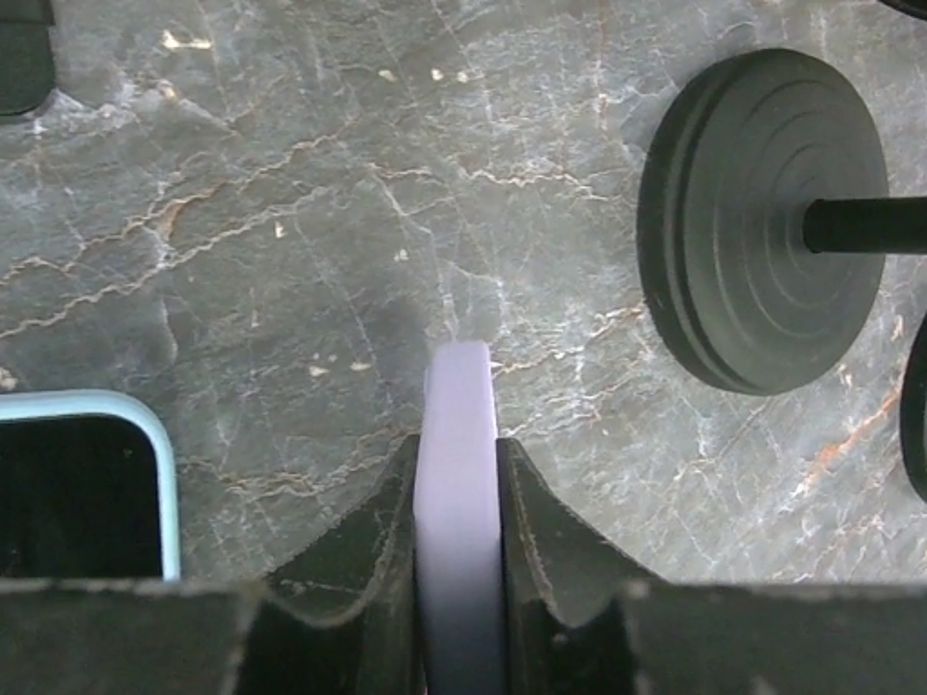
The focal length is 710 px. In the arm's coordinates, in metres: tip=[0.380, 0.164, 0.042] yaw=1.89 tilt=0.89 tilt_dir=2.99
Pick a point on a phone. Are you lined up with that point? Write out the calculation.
Phone: at (31, 484)
Going straight down, the gripper lands at: (399, 426)
Error right in the picture ≈ -0.079 m
Error up in the picture ≈ 0.000 m
Picture right, in the arm's axes = (cos(yaw), sin(yaw)) = (cos(1.89), sin(1.89)) = (-0.314, 0.949)
Picture up, in the arm's axes = (-sin(yaw), cos(yaw)) = (-0.949, -0.314)
Move = error right × picture right + error up × picture up = -0.079 × (-0.314, 0.949) + 0.000 × (-0.949, -0.314) = (0.025, -0.075) m
Goal = tip + move = (0.380, 0.164) + (0.025, -0.075) = (0.405, 0.089) m
Length of the move = √(0.025² + (-0.075)²) = 0.079 m
Lined up (within 0.02 m)? 0.079 ≥ 0.02, so no
